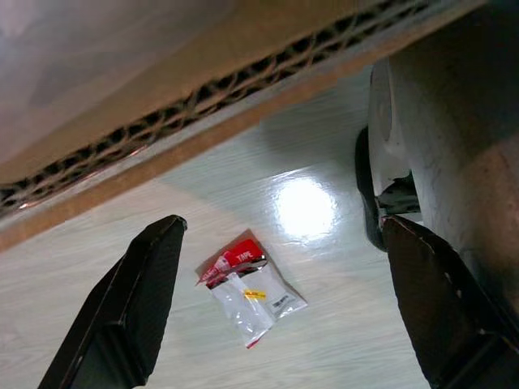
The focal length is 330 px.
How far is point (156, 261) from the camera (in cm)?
8.3
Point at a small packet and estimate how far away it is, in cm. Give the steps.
Location: (244, 279)
Opposite edges: (224, 309), (277, 269)
Apparent span = √((277 − 224)² + (309 − 269)²) = 66 px
True span ≈ 11.2 cm
Distance from the camera = focal length × true span / apparent span = 330 × 11.2 / 66 = 56.0 cm
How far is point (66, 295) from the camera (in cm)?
54.9
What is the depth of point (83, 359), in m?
0.061
